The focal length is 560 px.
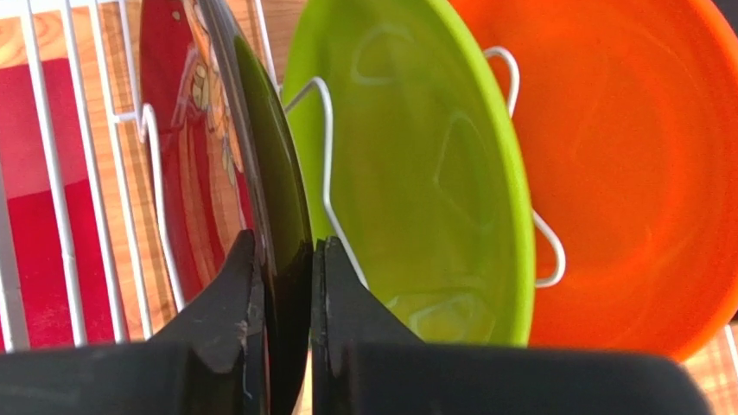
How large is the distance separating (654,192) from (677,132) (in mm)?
18

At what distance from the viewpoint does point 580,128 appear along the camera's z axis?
18.8cm

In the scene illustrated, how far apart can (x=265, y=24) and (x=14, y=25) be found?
0.371 feet

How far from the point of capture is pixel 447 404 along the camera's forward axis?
33mm

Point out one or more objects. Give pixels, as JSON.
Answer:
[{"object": "green plate", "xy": [410, 156]}, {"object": "red plate", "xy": [196, 130]}]

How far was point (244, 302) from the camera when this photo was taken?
0.094m

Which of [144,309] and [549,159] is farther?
[144,309]

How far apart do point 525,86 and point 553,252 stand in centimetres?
5.9

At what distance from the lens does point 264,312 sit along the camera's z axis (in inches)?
3.65

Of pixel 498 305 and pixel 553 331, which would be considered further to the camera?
pixel 553 331

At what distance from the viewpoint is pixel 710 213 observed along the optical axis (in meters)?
0.152

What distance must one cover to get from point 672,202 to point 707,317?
30mm

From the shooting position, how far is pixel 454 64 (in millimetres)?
133

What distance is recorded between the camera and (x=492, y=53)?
0.198 m

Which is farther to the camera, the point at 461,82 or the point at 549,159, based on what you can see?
the point at 549,159

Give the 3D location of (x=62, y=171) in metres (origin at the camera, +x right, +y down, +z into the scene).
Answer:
(-0.134, -0.015, 0.227)

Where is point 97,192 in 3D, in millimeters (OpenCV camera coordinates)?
(-118, -6, 229)

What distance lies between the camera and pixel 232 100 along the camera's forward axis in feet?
0.374
